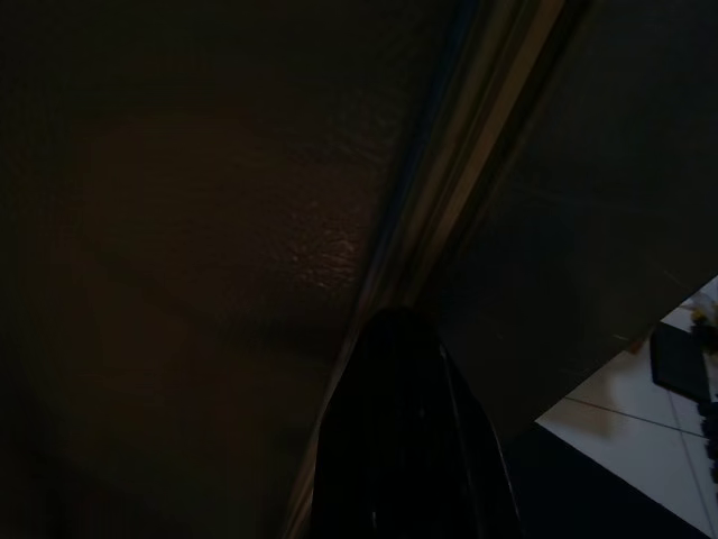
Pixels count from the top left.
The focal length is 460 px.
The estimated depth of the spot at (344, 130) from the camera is 7.2cm.
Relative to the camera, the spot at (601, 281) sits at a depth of 8.9cm.
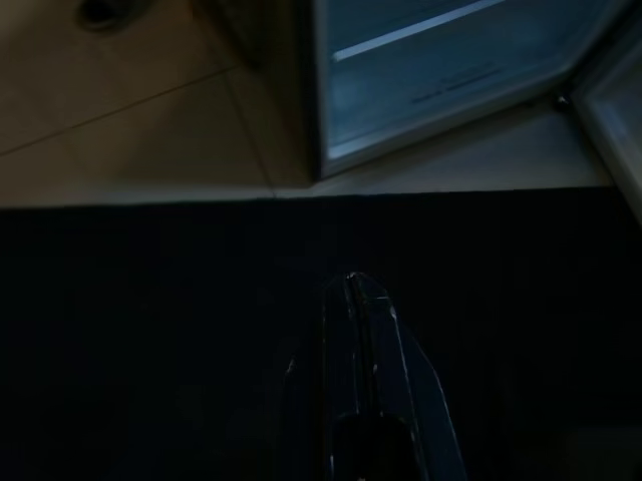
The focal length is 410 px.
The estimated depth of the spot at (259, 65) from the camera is 80.4cm.
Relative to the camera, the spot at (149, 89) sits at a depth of 83.1cm.
